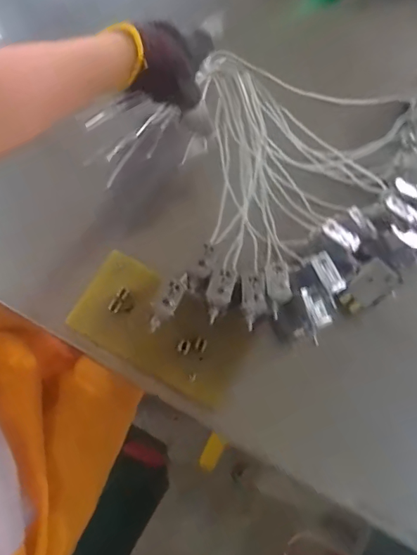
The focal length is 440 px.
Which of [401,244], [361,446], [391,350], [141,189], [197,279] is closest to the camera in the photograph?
[197,279]

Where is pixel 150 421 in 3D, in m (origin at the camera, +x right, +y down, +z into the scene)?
(-0.175, 0.405, 1.188)

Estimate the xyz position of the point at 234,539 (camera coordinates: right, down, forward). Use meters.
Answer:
(0.051, 0.656, 1.068)

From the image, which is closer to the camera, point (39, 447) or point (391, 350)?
point (39, 447)

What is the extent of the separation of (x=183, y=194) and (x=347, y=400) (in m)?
0.417

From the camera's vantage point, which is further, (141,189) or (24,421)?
(141,189)

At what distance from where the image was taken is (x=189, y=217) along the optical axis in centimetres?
59.5

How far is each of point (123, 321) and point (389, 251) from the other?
29.2 cm

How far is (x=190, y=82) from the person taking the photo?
0.434m

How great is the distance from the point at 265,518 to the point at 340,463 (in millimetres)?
510

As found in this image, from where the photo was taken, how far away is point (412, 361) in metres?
0.731

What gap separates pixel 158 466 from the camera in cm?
117.3

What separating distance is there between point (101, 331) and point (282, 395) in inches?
16.47

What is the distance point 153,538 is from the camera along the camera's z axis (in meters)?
1.109

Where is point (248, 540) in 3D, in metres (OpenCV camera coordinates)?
(0.084, 0.644, 1.050)

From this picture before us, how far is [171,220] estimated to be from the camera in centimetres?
59.6

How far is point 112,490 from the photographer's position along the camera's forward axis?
116.0cm

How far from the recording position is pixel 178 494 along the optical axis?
114.5cm

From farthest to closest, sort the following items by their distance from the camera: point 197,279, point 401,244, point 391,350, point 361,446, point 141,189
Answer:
point 391,350 → point 361,446 → point 141,189 → point 401,244 → point 197,279

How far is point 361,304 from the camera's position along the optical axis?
19.41 inches

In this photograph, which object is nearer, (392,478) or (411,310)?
(392,478)

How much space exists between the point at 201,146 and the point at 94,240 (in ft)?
0.616

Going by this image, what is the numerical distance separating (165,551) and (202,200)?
96.5cm
